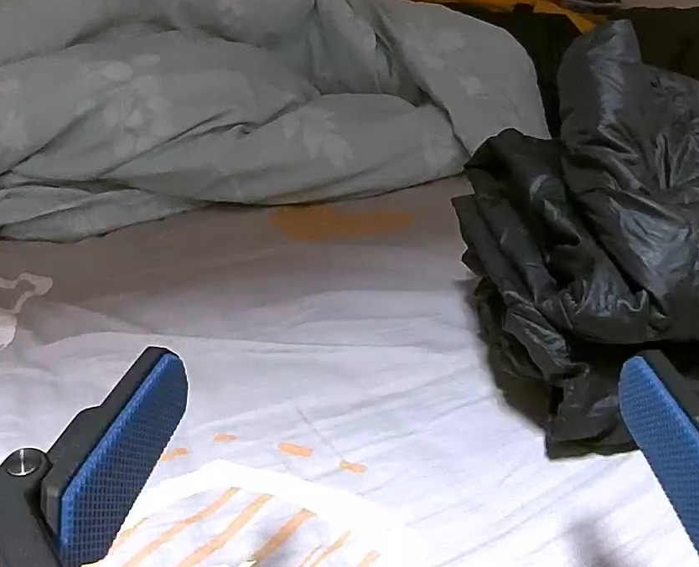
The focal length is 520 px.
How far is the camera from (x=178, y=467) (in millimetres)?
204

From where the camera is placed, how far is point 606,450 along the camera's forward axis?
0.648 feet

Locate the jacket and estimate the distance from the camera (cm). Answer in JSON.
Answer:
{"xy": [696, 248], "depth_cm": 14.9}

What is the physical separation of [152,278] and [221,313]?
0.085m

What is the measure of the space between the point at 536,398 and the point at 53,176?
45.3 centimetres

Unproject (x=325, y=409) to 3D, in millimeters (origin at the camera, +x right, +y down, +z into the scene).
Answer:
(-12, 61, 243)

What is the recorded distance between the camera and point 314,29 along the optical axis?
0.662 metres

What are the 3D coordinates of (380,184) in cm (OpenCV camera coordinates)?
(3.3, -10.4, 53.3)

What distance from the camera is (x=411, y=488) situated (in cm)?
19.5

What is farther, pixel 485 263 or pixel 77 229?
pixel 77 229

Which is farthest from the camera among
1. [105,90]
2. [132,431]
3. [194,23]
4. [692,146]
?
[194,23]

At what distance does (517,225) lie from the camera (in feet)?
0.704

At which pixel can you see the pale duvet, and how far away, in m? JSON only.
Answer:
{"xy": [109, 114], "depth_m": 0.417}

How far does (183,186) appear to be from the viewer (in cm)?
46.3

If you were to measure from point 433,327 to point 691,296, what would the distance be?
17.2cm

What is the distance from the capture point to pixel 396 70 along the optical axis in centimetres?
63.8

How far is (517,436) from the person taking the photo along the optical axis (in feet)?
0.709

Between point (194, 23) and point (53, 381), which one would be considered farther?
point (194, 23)

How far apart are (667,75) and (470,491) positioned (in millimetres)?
248
